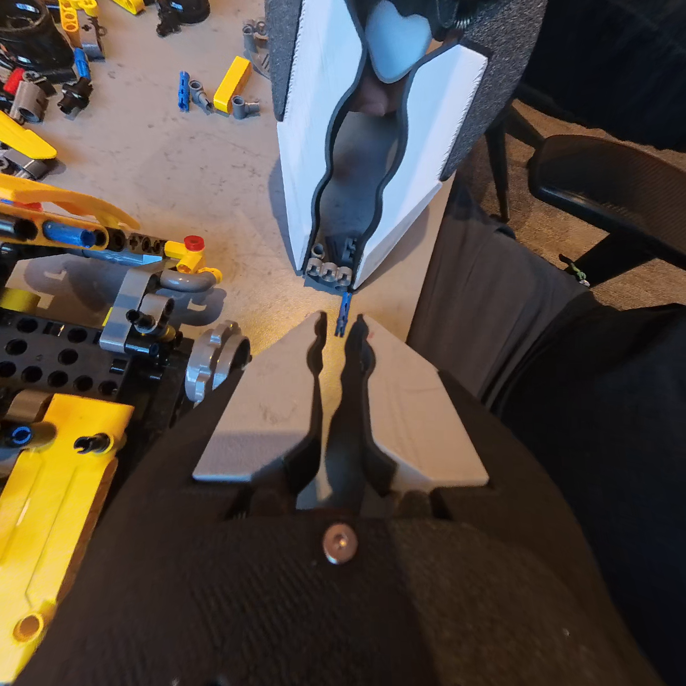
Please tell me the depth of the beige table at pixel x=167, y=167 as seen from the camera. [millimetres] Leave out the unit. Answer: 159
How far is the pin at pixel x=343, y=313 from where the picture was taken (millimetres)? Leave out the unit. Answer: 156
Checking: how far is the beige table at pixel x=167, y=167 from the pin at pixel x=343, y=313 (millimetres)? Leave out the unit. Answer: 126
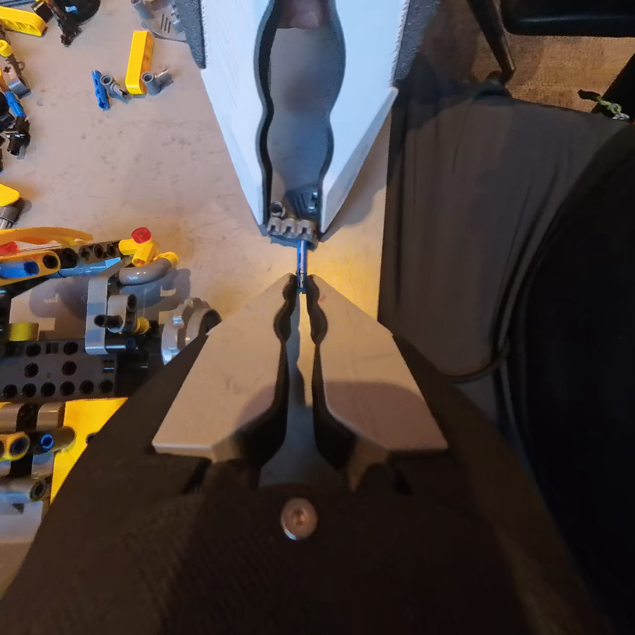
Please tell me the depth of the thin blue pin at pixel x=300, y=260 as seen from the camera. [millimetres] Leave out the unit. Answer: 149
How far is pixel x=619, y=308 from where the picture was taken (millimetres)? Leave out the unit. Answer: 169
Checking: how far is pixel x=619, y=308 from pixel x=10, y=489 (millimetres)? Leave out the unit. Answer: 278
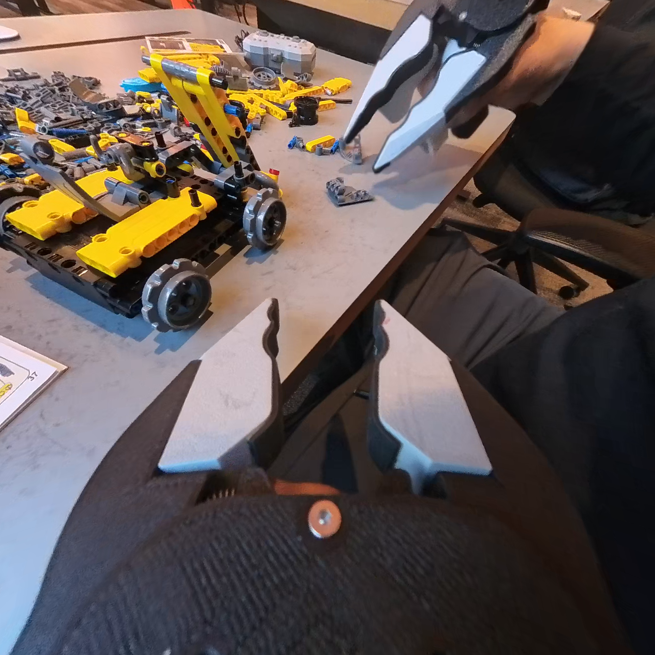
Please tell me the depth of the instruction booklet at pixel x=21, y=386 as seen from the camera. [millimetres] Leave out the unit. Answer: 127
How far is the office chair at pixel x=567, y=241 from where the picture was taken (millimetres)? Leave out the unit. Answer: 313
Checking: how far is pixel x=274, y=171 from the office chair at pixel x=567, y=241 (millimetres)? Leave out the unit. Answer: 331
